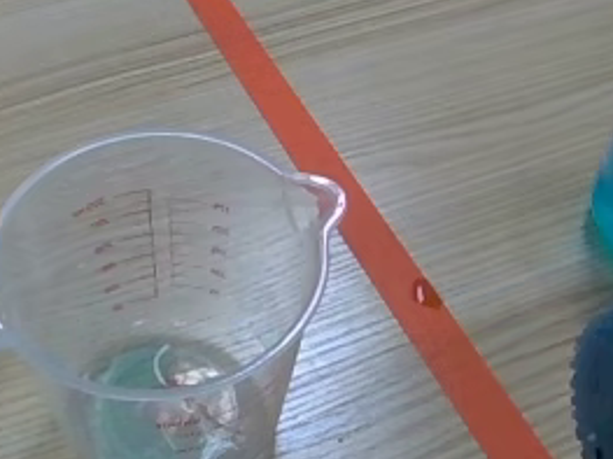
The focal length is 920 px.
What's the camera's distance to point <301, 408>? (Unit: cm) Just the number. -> 31.9
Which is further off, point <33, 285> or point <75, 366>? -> point <75, 366>
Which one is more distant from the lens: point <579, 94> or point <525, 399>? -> point <579, 94>
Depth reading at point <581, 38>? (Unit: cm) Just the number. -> 46.7
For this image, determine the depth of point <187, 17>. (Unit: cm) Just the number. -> 45.6
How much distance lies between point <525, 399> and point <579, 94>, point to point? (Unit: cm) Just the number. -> 16.8
